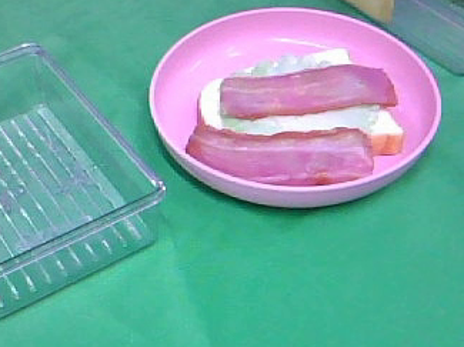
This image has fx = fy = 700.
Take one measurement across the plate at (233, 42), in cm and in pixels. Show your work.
True size ≈ 20.7 cm
Opposite edges: (150, 107), (440, 107)
Apparent size = 440 - 150 = 290 px
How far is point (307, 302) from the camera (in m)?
0.43
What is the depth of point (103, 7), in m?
0.65
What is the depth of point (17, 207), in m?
0.49
